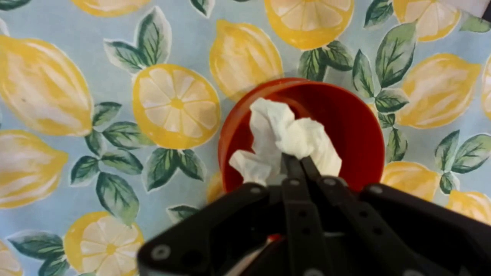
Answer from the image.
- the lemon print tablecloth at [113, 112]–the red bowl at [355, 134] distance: 20.8 cm
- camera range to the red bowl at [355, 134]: 23.3 cm
